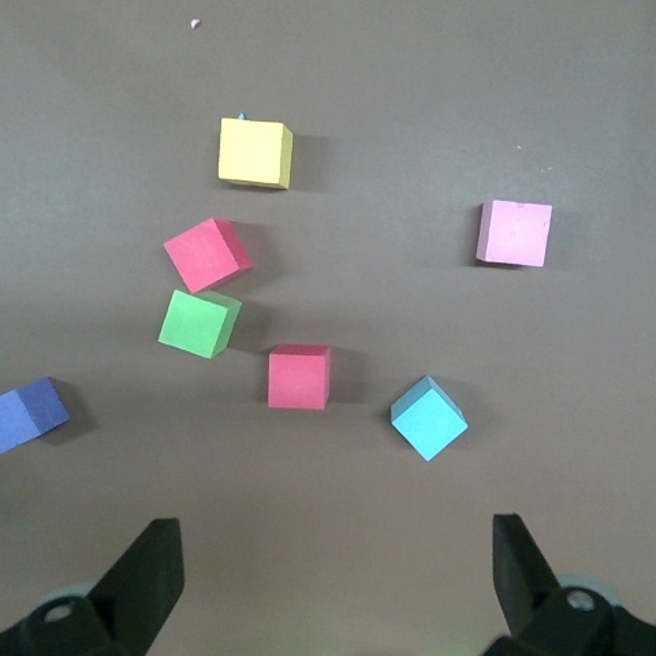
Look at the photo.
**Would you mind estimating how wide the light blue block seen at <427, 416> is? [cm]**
6.4

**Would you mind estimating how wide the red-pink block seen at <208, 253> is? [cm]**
7.4

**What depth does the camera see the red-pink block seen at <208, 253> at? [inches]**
21.5

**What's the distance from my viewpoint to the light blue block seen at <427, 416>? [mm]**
562

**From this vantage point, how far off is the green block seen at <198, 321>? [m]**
0.556

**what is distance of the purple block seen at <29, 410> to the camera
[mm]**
578

